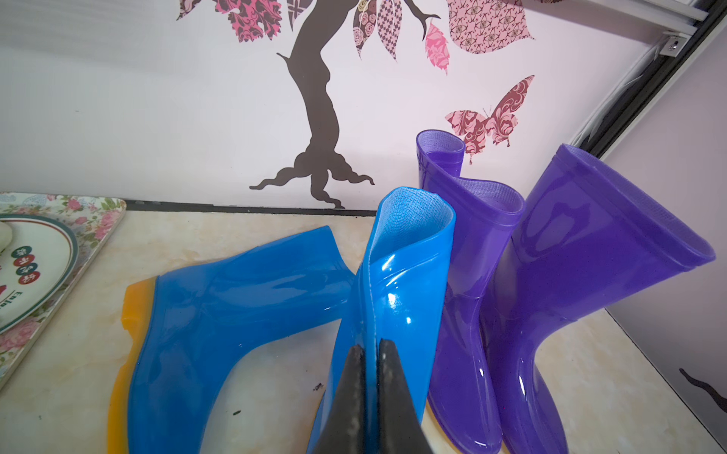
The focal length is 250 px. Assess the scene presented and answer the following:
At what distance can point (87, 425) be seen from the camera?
0.25 metres

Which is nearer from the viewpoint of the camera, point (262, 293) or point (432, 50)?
point (262, 293)

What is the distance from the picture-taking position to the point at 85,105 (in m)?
0.39

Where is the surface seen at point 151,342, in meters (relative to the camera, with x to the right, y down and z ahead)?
(-0.214, 0.117, 0.253)

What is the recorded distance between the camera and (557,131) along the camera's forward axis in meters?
0.59

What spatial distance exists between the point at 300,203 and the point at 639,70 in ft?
2.43

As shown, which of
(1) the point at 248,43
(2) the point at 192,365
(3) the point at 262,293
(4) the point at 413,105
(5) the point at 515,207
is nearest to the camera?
(5) the point at 515,207

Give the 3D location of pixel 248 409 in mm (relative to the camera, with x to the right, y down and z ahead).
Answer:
(-132, 202, 286)

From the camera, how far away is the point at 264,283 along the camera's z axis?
0.36 m

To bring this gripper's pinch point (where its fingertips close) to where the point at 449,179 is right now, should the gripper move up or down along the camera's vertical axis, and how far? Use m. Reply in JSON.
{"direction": "up", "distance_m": 0.082}

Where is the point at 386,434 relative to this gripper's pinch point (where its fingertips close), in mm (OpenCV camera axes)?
(5, -2, -35)

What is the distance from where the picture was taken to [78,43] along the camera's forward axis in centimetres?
34.2

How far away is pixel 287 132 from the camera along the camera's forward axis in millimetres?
468

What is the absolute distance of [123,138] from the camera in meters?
0.42

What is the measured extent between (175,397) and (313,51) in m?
0.44

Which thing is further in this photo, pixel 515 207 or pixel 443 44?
pixel 443 44

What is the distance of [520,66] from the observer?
0.47 m

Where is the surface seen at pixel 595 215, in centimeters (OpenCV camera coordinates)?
(22.7, -0.2, 25.1)

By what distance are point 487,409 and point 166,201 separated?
0.61 metres

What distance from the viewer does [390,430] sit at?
0.06m

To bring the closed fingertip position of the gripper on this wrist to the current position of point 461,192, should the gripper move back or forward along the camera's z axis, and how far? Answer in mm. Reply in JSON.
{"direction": "forward", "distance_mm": 122}

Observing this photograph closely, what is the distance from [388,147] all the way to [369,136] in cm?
5.0

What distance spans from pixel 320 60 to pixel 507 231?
370 mm

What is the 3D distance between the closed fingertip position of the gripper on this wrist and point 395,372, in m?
0.02

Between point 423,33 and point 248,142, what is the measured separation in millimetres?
347

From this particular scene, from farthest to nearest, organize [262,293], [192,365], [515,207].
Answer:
[262,293] → [192,365] → [515,207]
